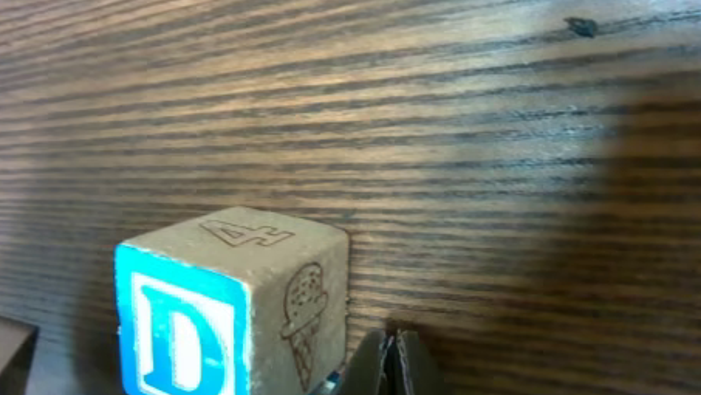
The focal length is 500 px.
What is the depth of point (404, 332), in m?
0.09
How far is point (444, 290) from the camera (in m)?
0.09
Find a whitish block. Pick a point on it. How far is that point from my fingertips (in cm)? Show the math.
Where the fingertips would meet: at (389, 358), depth ≈ 9.5 cm
Whitish block: at (231, 279), depth ≈ 7.6 cm
Ahead = object depth − fingertip depth = 7.6 − 9.5 = -1.9 cm
Right of the fingertips ≈ -2.4 cm
Down from the fingertips ≈ -1.9 cm
Total distance = √(ahead² + right² + down²) = √((-1.9)² + (-2.4)² + (-1.9)²) = 3.6 cm
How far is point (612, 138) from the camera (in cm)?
7.8
